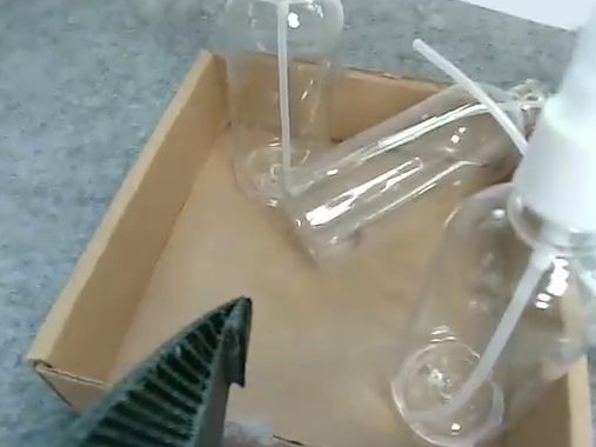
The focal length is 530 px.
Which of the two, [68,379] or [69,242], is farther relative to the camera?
[69,242]

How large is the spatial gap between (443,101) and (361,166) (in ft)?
0.14

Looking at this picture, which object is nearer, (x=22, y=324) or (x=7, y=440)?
(x=7, y=440)

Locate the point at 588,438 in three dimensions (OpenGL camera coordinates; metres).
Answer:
(0.075, -0.055, -0.137)

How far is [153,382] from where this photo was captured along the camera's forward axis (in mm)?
96

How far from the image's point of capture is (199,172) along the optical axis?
234 millimetres

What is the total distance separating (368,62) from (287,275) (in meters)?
0.14

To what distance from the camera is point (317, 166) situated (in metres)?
0.23

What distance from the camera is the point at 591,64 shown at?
0.08m

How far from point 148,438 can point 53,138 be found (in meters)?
0.21

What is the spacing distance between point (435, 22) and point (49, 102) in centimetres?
22.1

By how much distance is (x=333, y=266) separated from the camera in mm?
212

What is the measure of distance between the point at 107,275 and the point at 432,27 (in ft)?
0.78

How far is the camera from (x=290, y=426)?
17.6cm

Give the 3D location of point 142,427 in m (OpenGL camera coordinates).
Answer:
(-0.025, -0.033, -0.087)

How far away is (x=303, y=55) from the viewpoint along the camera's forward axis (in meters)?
0.17

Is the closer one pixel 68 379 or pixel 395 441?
pixel 68 379

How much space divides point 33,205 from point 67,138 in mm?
41

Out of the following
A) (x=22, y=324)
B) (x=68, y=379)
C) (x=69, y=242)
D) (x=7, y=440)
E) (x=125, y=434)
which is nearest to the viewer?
(x=125, y=434)

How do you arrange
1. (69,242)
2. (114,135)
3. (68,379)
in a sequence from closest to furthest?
(68,379) < (69,242) < (114,135)

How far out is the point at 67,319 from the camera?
156 millimetres

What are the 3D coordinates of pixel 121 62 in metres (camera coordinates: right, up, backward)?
(-0.096, 0.087, -0.289)

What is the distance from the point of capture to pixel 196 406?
3.73 inches
